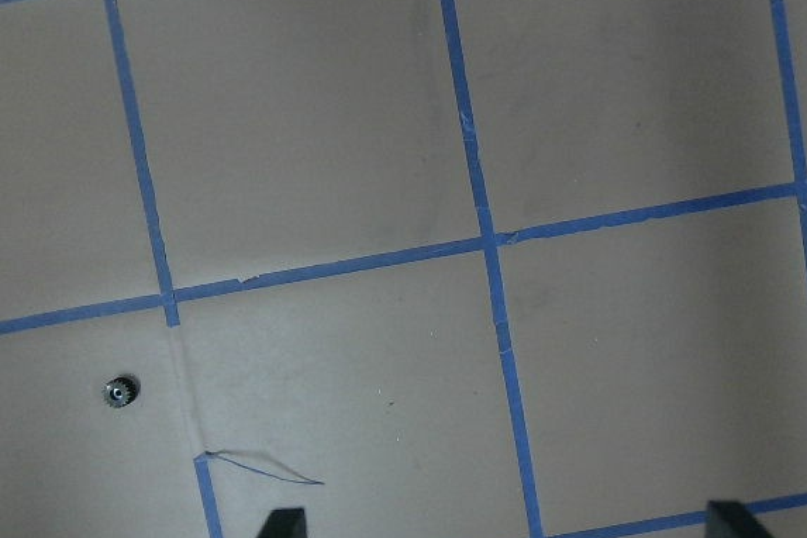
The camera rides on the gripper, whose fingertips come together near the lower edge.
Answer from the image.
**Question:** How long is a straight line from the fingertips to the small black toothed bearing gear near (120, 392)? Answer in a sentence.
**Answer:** Measured from the fingertips, the small black toothed bearing gear near (120, 392) is 432 mm away.

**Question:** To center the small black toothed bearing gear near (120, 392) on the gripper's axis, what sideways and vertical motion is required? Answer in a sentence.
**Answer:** In the end effector's frame, pointing the fingers straight at the small black toothed bearing gear near (120, 392) calls for a shift of 267 mm to the left and 63 mm down.

